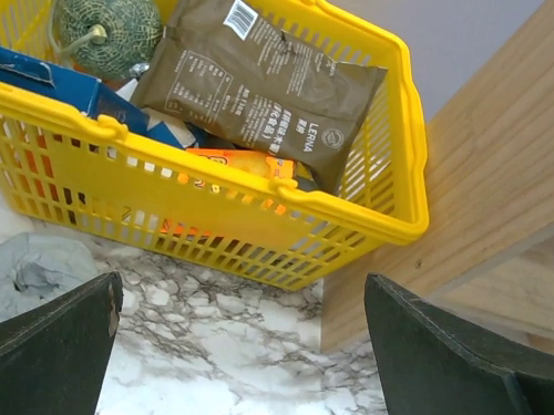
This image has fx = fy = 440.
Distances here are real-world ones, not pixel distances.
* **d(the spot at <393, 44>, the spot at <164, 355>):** 483 millimeters
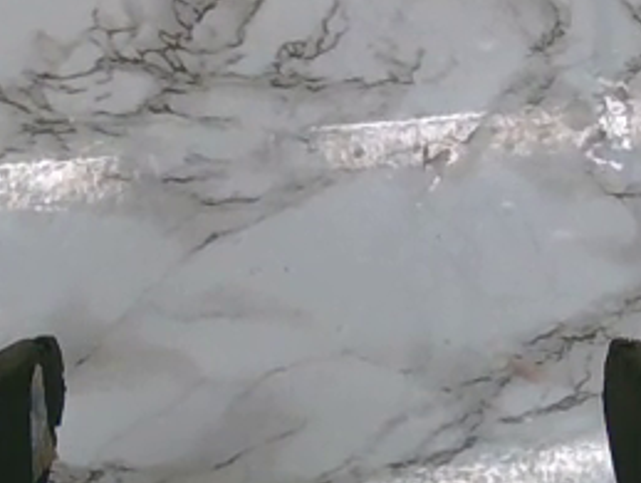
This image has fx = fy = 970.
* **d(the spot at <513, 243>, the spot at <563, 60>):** 67 millimeters
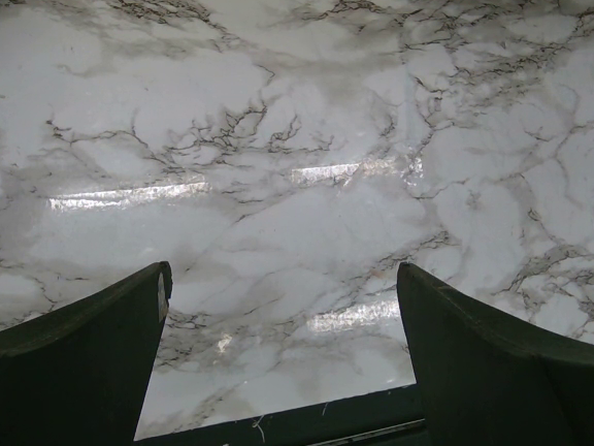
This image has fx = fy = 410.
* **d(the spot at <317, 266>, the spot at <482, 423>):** 227 millimeters
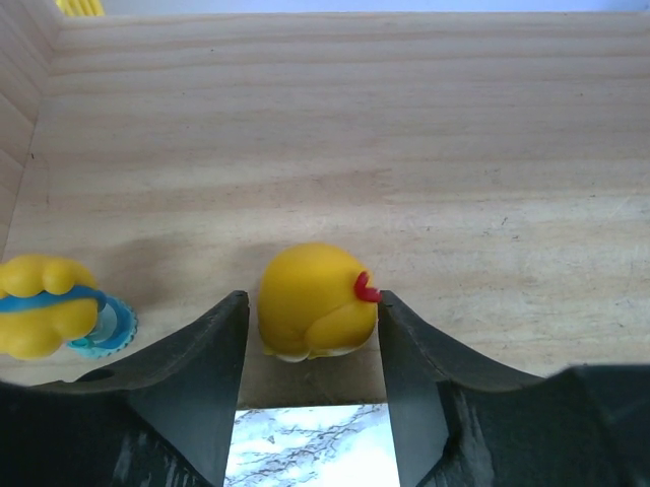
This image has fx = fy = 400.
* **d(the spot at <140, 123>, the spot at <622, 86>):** 244 millimeters
